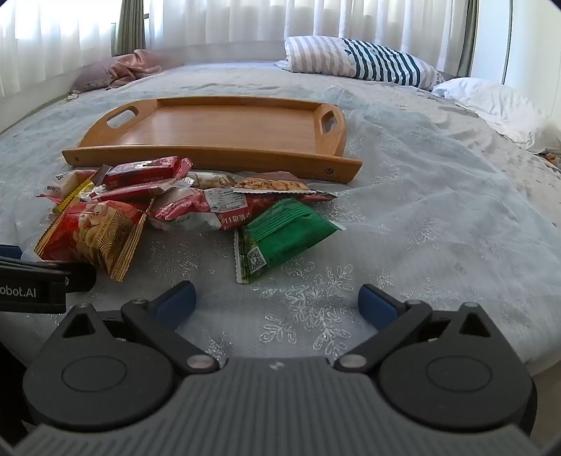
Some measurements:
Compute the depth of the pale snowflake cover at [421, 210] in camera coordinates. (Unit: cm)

21.3 centimeters

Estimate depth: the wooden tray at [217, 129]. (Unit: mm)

343 millimeters

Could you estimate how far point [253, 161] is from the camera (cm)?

25.0 centimeters

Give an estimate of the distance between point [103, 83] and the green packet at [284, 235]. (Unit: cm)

133.1 centimeters

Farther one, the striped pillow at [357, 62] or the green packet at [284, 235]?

the striped pillow

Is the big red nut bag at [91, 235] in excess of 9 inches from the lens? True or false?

false

